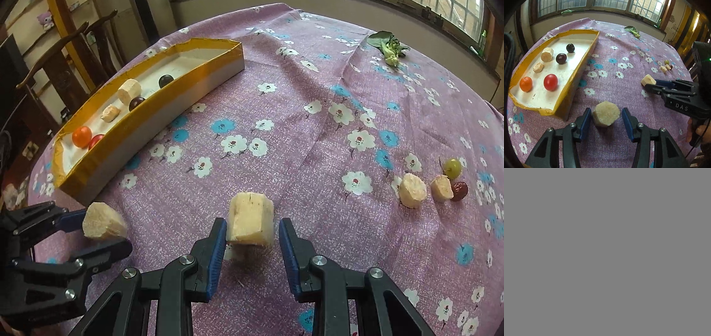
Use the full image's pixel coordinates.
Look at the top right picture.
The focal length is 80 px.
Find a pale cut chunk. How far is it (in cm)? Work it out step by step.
Position in the image: (606, 117)
Edges: (600, 102), (611, 125)
Apparent size = √((611 − 600)² + (125 − 102)²) = 25 px
Physical size ≈ 3.2 cm
Depth = focal length × physical size / apparent size = 80 × 3.2 / 25 = 10.2 cm
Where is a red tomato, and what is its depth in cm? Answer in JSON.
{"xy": [550, 83], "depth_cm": 11.6}
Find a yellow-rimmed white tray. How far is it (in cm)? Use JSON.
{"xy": [581, 60], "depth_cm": 11.8}
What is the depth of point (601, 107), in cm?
10.1
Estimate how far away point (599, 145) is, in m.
0.10
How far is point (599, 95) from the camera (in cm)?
14.5
